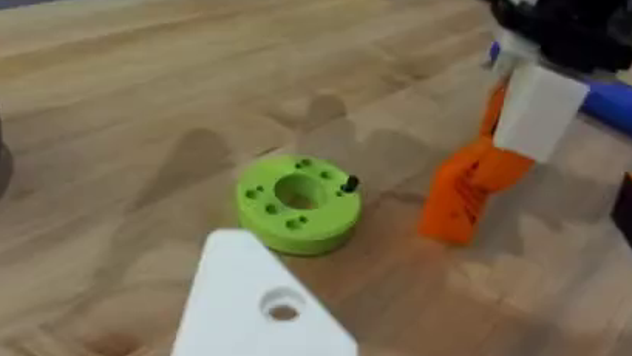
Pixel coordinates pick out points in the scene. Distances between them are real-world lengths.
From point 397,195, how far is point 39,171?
26.1 centimetres

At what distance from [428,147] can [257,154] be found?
0.516 feet

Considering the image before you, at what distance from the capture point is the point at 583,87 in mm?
306

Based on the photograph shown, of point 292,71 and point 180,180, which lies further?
point 292,71

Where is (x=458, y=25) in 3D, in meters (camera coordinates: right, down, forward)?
(0.192, -0.205, 0.744)

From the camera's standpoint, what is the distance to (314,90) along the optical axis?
55.2cm

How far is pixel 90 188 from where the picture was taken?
39.9cm

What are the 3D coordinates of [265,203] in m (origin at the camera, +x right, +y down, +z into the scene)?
(-0.034, 0.017, 0.384)

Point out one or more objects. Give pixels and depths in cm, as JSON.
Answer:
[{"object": "small dark screw", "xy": [348, 184], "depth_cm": 40.2}]

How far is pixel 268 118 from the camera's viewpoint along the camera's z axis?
50.0 cm

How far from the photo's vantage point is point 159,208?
15.53 inches

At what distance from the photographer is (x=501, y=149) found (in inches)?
13.28

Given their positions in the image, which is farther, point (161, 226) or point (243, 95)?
point (243, 95)

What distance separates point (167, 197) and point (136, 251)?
0.054 m

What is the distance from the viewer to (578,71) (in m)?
0.314

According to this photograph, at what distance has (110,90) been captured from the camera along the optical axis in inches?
19.51

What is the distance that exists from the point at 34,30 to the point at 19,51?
46 millimetres

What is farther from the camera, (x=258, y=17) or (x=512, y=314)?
(x=258, y=17)
